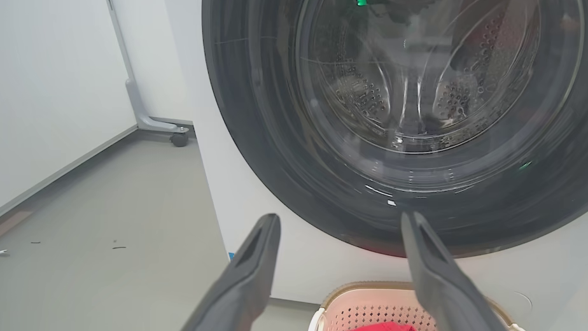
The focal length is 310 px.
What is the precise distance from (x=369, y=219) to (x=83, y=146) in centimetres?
86.5

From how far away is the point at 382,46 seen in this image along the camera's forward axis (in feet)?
1.204

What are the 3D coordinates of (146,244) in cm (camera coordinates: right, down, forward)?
(-33.7, 18.6, 75.1)

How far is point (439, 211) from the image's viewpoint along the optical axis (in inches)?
14.20

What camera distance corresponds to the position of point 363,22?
356mm

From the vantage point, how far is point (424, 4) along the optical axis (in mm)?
327

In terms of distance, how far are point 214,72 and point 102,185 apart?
805mm

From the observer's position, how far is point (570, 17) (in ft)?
0.864

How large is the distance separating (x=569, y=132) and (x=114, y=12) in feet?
3.429

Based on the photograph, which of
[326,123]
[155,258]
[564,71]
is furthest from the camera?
[155,258]

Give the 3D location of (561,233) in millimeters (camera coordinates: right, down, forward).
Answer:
(354, 89, 356)

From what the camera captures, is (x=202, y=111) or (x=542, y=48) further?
(x=202, y=111)

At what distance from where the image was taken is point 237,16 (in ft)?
1.062

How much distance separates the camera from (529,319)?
43.8 cm

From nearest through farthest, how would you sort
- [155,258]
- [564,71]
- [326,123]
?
[564,71] → [326,123] → [155,258]

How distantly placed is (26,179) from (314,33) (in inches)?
31.62

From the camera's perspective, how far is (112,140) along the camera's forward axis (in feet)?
3.339

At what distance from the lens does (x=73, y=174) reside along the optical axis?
40.55 inches

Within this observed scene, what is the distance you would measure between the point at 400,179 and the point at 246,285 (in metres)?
0.360

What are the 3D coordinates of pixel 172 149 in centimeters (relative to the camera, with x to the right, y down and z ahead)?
(-41.8, -4.9, 115.5)

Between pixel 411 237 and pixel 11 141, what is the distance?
928mm

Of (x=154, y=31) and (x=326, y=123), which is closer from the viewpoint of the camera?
(x=326, y=123)

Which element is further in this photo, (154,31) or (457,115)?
(154,31)
